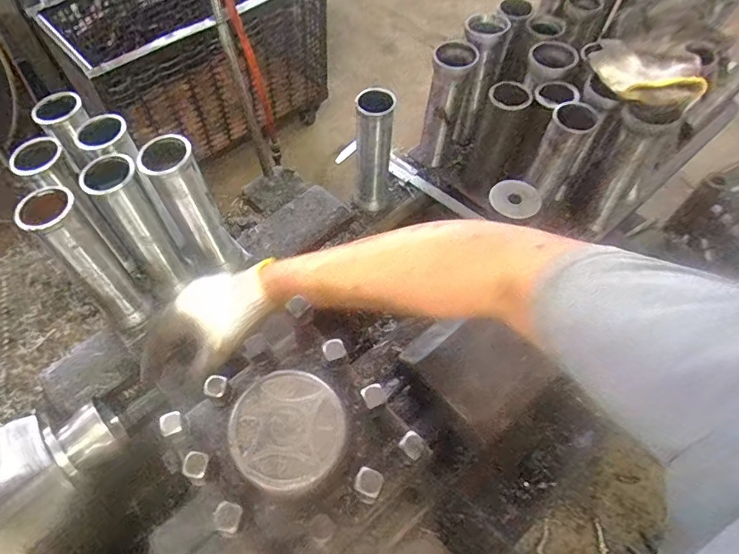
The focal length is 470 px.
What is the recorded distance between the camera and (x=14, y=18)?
152.0 centimetres

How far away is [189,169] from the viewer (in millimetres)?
436

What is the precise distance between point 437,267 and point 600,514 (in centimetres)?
122.8

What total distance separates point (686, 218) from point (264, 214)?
932mm

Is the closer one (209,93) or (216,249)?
(216,249)

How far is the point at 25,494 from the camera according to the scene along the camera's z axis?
0.348 m

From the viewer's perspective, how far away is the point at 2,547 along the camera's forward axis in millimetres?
336

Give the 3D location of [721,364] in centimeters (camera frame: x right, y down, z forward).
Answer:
(16.4, 4.1, 24.5)

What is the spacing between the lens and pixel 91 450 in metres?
0.379

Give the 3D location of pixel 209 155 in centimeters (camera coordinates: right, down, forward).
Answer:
(-56.5, -42.8, 161.0)

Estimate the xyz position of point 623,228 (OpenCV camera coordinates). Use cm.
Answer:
(53.9, -10.5, 109.5)

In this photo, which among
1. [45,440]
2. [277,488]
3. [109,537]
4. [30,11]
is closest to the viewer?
[277,488]

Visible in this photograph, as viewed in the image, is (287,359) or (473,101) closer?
(287,359)

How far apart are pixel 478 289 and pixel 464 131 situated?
477 mm

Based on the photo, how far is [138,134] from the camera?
1.493m

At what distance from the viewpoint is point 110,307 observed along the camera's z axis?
1.625ft

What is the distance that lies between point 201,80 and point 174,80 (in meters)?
0.084

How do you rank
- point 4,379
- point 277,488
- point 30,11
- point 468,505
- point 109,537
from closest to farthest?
point 277,488, point 468,505, point 109,537, point 4,379, point 30,11

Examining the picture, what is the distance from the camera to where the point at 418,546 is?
466 millimetres

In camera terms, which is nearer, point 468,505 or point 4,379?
point 468,505

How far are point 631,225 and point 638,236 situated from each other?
0.042 meters

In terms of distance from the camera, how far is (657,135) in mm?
567

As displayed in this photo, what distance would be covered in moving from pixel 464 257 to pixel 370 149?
1.080 feet
